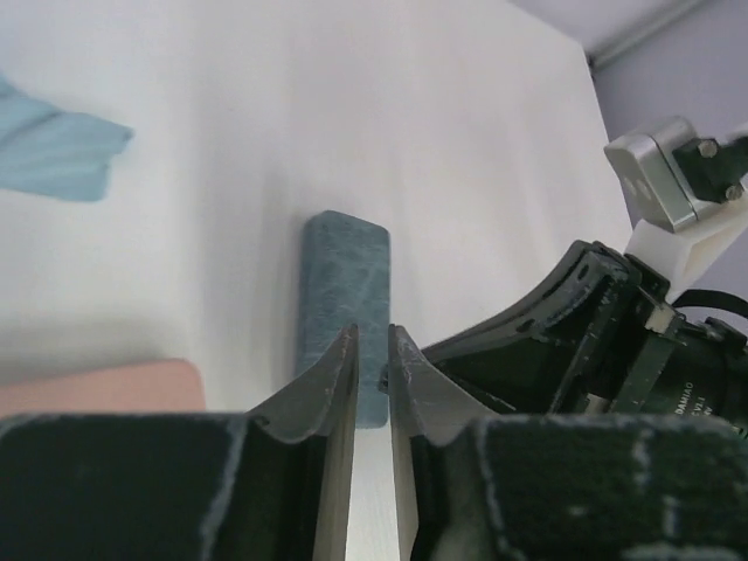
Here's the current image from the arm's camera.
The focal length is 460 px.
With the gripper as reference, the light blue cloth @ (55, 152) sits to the left.
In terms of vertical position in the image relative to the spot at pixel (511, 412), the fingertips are further up.
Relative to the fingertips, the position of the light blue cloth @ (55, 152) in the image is higher.
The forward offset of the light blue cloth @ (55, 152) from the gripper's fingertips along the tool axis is 6.0in.
